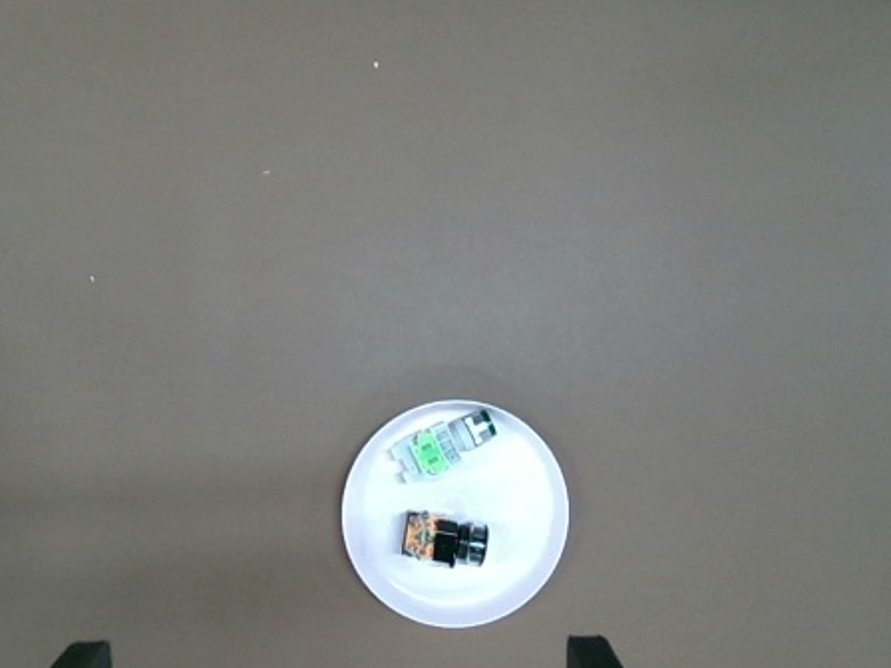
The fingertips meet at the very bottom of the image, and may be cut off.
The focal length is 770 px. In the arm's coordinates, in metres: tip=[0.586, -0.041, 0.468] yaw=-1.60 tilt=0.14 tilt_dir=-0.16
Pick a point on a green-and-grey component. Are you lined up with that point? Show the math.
Green-and-grey component: pixel (432, 450)
Where the gripper would land: (361, 459)
Error right in the image ≈ 0.056 m
Error up in the image ≈ 0.008 m
Image right, in the arm's axes = (cos(yaw), sin(yaw)) = (cos(-1.60), sin(-1.60)) = (-0.029, -1.000)
Image up, in the arm's axes = (-sin(yaw), cos(yaw)) = (1.000, -0.029)
Move = error right · image right + error up · image up = 0.056 · (-0.029, -1.000) + 0.008 · (1.000, -0.029) = (0.006, -0.056) m
Target = tip + move = (0.586, -0.041) + (0.006, -0.056) = (0.592, -0.097) m
Distance to move = √(0.006² + (-0.056)²) = 0.056 m
Lined up (within 0.02 m)? 0.056 ≥ 0.02, so no
